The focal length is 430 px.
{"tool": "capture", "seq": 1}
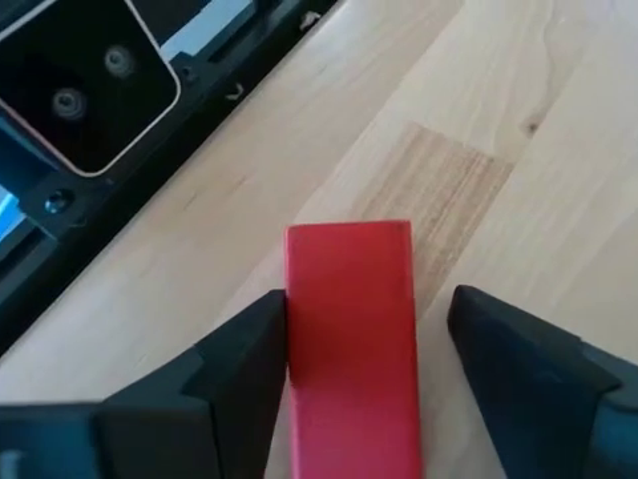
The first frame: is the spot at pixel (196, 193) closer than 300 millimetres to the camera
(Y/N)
Y.
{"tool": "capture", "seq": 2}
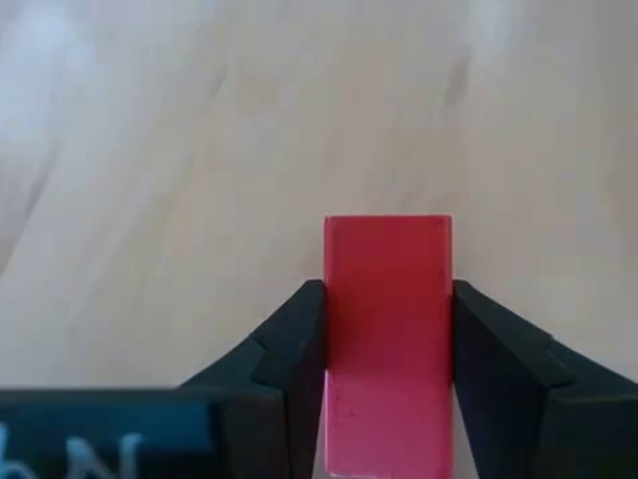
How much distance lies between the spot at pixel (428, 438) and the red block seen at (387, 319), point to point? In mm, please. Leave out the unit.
26
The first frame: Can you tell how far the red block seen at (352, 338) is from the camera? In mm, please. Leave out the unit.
92
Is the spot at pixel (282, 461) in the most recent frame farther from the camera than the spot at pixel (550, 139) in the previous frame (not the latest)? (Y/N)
N.
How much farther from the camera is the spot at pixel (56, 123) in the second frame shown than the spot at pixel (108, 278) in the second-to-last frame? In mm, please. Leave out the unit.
53
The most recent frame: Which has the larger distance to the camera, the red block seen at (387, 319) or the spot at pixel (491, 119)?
spot at pixel (491, 119)
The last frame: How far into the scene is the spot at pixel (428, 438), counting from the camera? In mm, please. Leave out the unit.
90
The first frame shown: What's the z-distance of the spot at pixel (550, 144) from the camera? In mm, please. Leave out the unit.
103
